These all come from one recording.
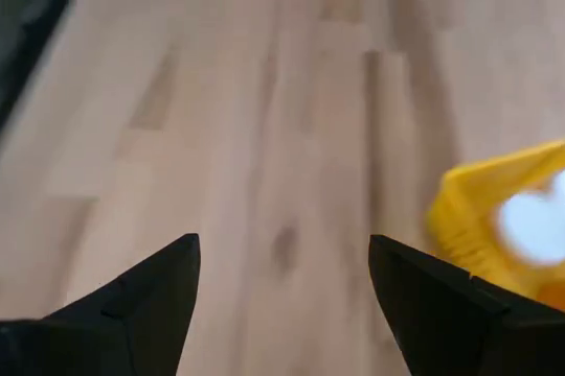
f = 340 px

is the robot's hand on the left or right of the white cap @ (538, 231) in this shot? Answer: left
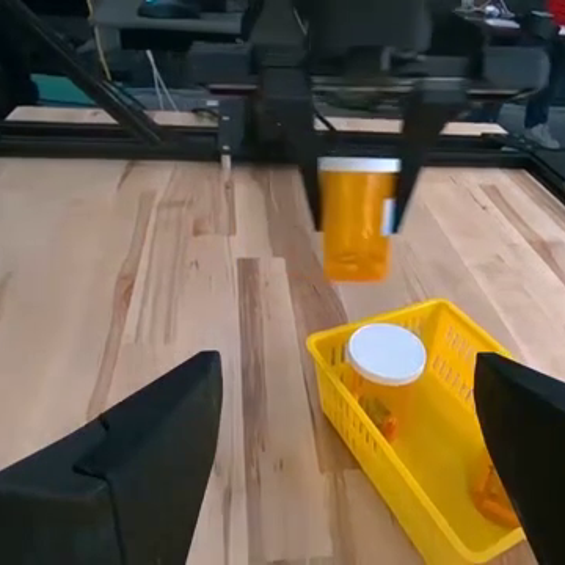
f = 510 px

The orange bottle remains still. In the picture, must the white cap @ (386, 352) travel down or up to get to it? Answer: up
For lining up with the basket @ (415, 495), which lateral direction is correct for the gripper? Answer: right
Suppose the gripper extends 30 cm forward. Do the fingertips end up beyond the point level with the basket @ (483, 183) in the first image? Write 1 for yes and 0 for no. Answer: 1
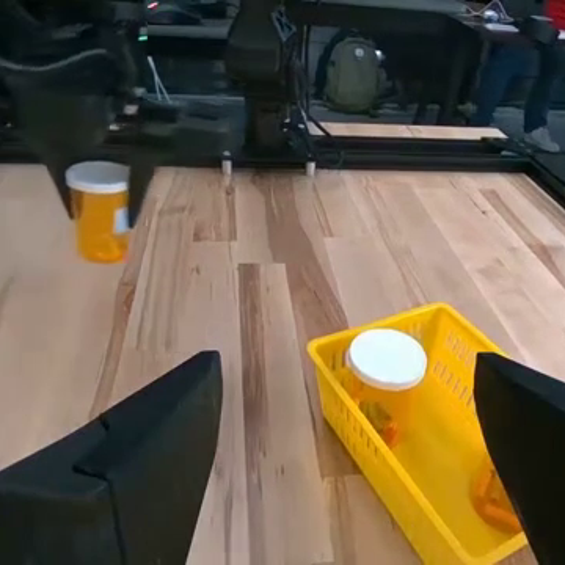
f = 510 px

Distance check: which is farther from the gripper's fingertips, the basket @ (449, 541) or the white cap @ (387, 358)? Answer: the white cap
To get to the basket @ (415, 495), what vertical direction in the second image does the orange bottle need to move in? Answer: down
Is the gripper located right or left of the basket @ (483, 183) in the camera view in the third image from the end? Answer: left
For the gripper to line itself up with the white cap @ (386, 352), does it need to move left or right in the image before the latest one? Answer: right
